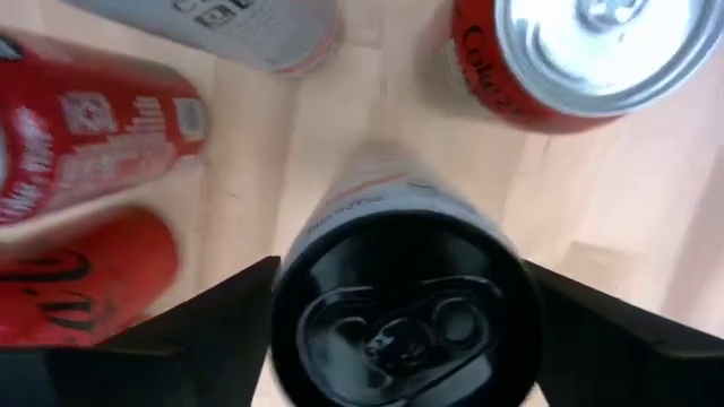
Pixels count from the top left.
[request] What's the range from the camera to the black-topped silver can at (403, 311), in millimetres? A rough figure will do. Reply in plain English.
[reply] From the look of it, the black-topped silver can at (403, 311) is 74 millimeters from the camera.
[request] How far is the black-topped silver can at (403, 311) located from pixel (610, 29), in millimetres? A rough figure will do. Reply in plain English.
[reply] The segment joining the black-topped silver can at (403, 311) and pixel (610, 29) has a length of 82 millimeters.
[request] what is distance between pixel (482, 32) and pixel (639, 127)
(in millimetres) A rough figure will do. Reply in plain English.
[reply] The distance from pixel (482, 32) to pixel (639, 127) is 171 millimeters.
